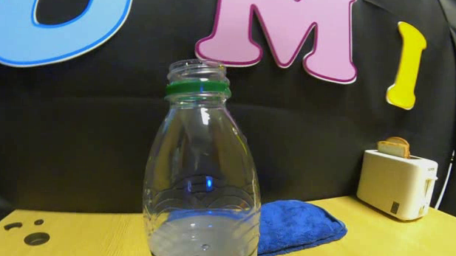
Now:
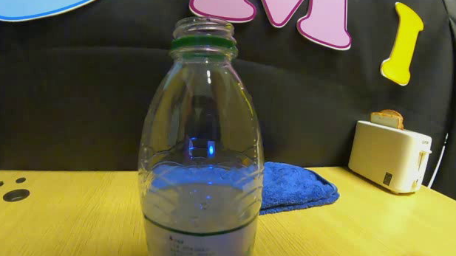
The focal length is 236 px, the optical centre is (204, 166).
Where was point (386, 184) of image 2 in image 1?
[394, 213]
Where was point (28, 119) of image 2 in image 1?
[42, 164]
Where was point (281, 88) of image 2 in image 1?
[288, 128]
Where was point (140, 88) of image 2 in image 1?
[151, 136]
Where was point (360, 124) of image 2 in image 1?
[367, 153]
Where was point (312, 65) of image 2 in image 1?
[319, 101]
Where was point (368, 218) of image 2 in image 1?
[373, 251]
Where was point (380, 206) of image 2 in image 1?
[387, 236]
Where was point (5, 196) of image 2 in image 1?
[26, 239]
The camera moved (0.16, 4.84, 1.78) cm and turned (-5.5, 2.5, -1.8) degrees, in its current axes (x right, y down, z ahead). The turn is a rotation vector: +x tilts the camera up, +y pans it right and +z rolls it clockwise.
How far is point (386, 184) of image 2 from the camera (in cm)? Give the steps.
Same point in image 1: (394, 213)
Lens distortion: too large to triangulate
Depth ≈ 43.9 cm
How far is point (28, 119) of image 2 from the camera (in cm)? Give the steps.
Same point in image 1: (42, 164)
Lens distortion: too large to triangulate
Depth ≈ 34.2 cm
